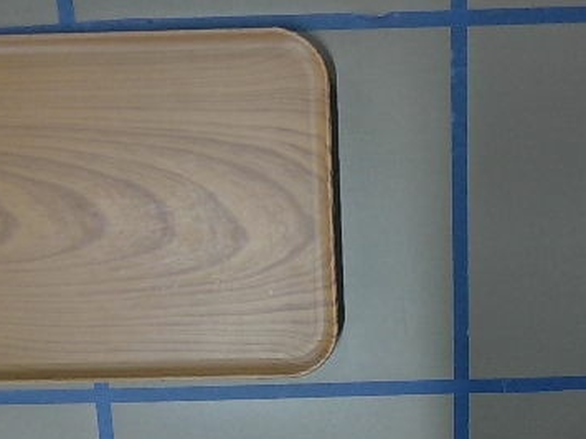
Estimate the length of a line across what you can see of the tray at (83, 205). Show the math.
True span: about 22.3 cm
Edges: (89, 35), (96, 377)
Span in the image = sqrt((96 - 89)^2 + (377 - 35)^2) = 342 px
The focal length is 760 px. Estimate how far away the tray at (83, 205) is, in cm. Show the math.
Depth = focal length * true span / span in the image = 760 * 22.3 / 342 = 49.6 cm
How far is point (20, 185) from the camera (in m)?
0.489
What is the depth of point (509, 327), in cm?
50.6
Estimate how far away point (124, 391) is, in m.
0.515
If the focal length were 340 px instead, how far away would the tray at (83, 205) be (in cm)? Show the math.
Depth = focal length * true span / span in the image = 340 * 22.3 / 342 = 22.2 cm
